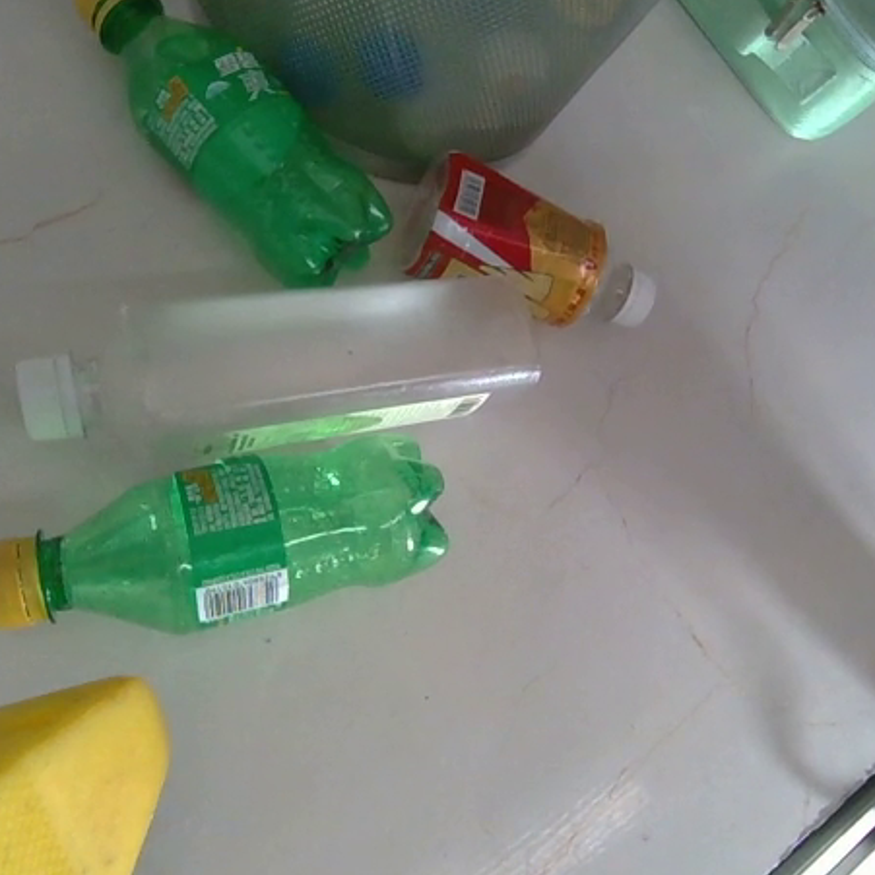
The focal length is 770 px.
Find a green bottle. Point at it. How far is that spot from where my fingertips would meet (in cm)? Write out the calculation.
Where the fingertips would meet: pixel (543, 715), depth ≈ 9.4 cm
Green bottle: pixel (212, 111), depth ≈ 31.1 cm
Forward = object depth - fingertip depth = 31.1 - 9.4 = 21.7 cm
Right of the fingertips ≈ -13.2 cm
Down from the fingertips ≈ -16.6 cm
Total distance = √(forward² + right² + down²) = √(21.7² + (-13.2)² + (-16.6)²) = 30.3 cm
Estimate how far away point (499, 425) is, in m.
0.39
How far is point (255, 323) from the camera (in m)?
0.30
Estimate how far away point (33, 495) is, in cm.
29.1
